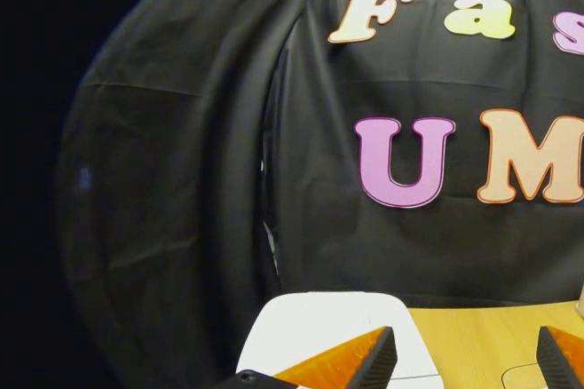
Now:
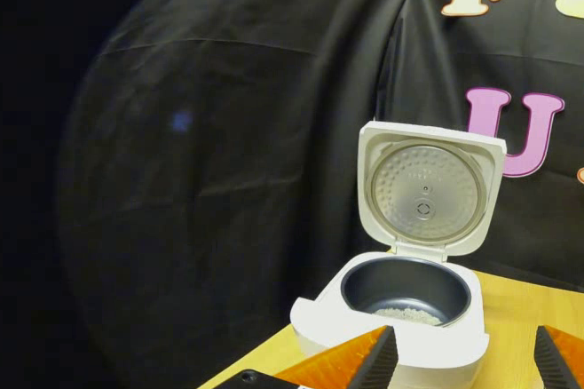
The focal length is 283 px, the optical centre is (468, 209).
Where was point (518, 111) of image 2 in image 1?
[410, 139]
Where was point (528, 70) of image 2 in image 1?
[417, 94]
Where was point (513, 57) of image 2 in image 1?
[401, 82]
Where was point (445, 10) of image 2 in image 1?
[331, 37]
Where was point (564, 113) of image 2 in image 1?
[456, 134]
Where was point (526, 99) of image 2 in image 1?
[416, 125]
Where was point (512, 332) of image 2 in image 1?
[454, 362]
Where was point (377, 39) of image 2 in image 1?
[262, 73]
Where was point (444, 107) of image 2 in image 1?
[333, 143]
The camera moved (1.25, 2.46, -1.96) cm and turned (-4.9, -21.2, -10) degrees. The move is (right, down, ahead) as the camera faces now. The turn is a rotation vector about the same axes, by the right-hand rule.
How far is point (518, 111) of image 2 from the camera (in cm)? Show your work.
Match in image 1: (410, 139)
Lens distortion: too large to triangulate
Estimated depth: about 76.0 cm
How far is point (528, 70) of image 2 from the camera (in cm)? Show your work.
Match in image 1: (417, 94)
Lens distortion: too large to triangulate
Estimated depth: about 71.1 cm
